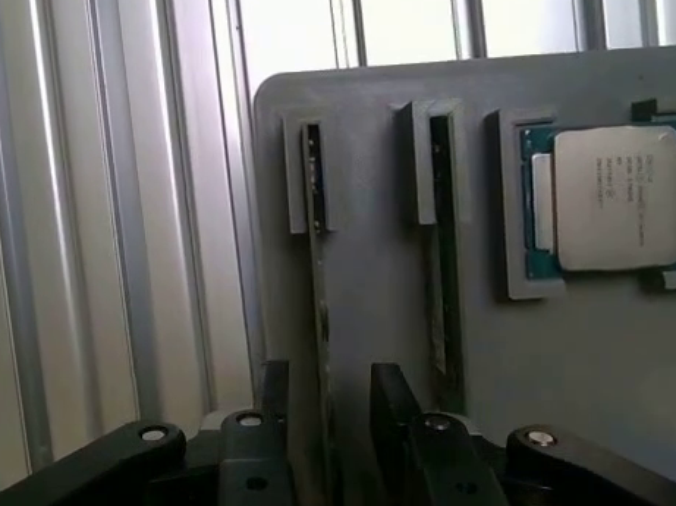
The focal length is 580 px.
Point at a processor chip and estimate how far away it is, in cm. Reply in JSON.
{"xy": [616, 175], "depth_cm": 16.9}
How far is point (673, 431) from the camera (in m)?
0.186
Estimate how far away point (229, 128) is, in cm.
19.4
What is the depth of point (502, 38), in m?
0.190
